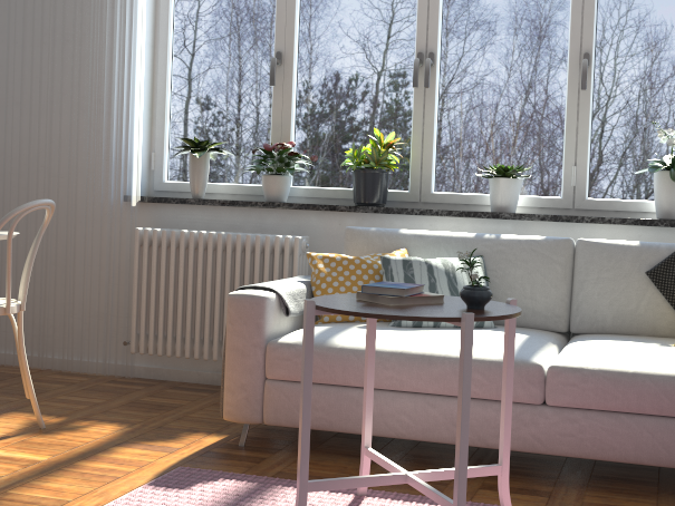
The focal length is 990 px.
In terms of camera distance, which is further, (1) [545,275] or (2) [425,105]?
(2) [425,105]

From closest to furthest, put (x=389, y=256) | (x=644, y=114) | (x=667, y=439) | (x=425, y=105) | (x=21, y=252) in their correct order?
(x=667, y=439), (x=389, y=256), (x=644, y=114), (x=425, y=105), (x=21, y=252)

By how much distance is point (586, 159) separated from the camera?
4635mm

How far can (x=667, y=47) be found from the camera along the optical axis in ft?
14.9

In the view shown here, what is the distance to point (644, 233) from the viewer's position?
435 centimetres

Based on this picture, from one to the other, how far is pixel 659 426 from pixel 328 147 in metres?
2.43

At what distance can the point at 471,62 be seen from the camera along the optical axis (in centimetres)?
484

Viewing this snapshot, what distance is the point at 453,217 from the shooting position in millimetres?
4641

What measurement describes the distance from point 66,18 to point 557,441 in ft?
11.0

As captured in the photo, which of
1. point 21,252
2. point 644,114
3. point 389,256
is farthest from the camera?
point 21,252

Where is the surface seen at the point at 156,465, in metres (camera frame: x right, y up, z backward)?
(-0.63, -0.75, -3.58)

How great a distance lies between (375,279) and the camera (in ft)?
13.6

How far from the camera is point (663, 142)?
14.6 feet

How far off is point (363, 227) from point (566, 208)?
101 centimetres

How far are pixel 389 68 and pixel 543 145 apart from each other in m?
0.88

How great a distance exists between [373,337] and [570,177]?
6.21ft

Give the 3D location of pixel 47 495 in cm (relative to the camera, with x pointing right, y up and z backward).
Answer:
(-91, -76, -321)

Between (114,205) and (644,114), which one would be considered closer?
(644,114)

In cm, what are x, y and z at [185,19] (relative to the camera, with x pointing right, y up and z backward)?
(-81, 125, -534)

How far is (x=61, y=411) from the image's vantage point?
14.4ft

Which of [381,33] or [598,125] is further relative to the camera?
[381,33]

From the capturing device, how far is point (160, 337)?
4.92 meters

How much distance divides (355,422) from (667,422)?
1104 millimetres
